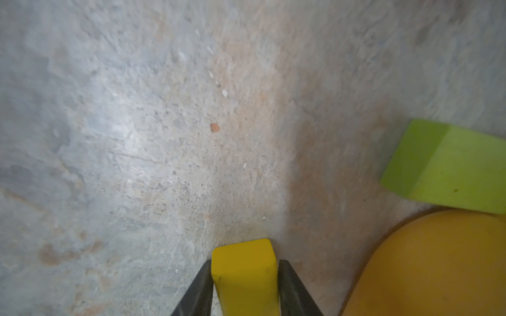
how much distance between gripper fingers and the yellow building blocks at (x=244, y=279)
(Unit: inches)
Answer:
0.6 inches.
